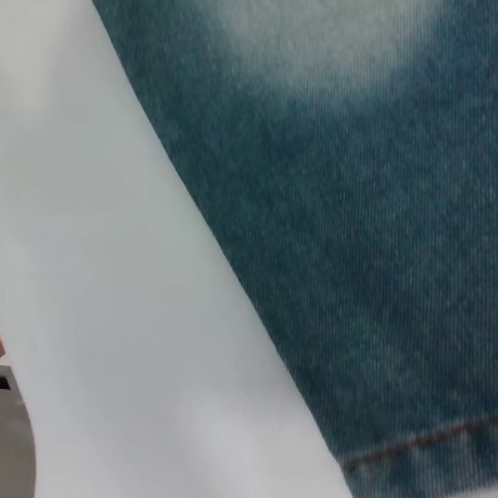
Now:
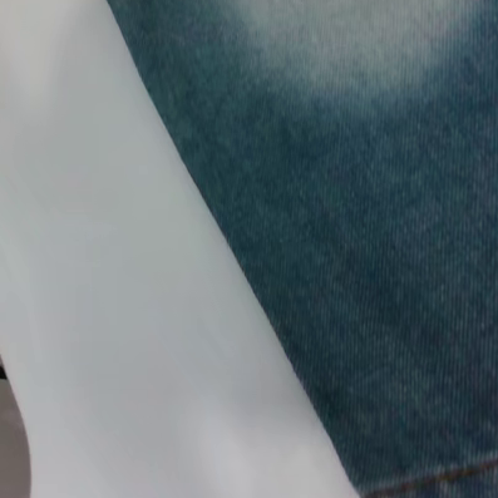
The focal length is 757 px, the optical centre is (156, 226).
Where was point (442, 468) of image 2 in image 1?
[413, 435]
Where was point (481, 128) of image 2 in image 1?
[443, 122]
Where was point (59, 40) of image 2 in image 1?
[53, 53]
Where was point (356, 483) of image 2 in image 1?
[336, 453]
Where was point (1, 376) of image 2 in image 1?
[5, 386]
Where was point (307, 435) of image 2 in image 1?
[290, 411]
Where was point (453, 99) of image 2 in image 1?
[417, 97]
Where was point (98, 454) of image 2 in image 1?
[96, 438]
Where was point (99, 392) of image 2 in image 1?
[96, 379]
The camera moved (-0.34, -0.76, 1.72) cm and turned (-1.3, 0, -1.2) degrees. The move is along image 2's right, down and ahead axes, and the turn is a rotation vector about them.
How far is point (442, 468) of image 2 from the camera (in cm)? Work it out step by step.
In image 1: (413, 435)
Lens distortion: small
Without the rotation = (413, 435) rotated by (1.3, 0, 1.2) degrees = (407, 422)
Disparity in y = 422 - 468 = -46 px
Pixels from centre = 422 - 226 = 196 px
Depth = (focal length · move down - pixels from centre · move ahead) / disparity = (757 · (-0.76) - 196 · 1.72) / (-46) = (-575.32 - 337.12) / (-46) = -912.44 / (-46) = 19.8 cm
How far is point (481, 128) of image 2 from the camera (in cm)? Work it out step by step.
In image 1: (443, 122)
Lens distortion: small
Without the rotation = (443, 122) rotated by (1.3, 0, 1.2) degrees = (446, 111)
Disparity in x = 446 - 481 = -35 px
Pixels from centre = 446 - 156 = 290 px
Depth = (focal length · move right - pixels from centre · move ahead) / disparity = (757 · (-0.34) - 290 · 1.72) / (-35) = (-257.38 - 498.8) / (-35) = -756.18 / (-35) = 21.6 cm
